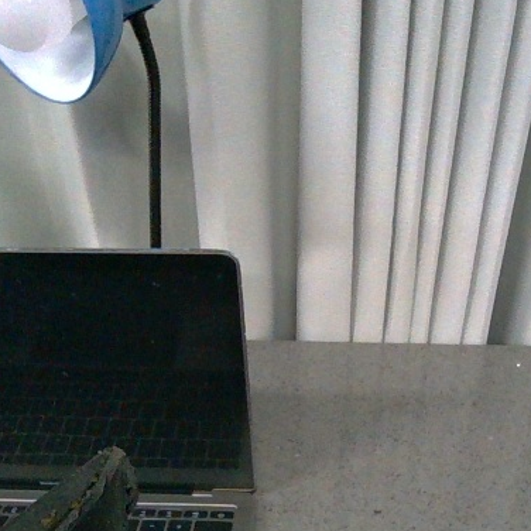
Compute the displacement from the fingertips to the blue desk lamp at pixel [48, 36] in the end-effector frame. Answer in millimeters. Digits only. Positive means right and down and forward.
-167, -59, 317
